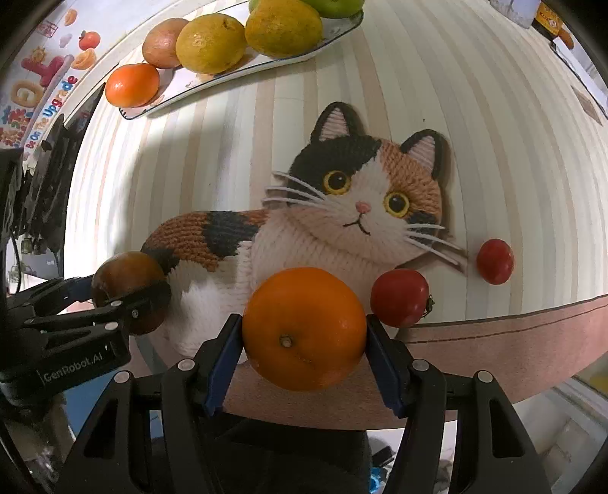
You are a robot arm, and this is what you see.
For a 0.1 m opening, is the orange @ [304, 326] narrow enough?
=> yes
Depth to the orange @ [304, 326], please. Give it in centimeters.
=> 9.3
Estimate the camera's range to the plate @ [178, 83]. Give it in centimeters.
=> 17.1
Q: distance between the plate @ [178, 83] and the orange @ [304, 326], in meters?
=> 0.263
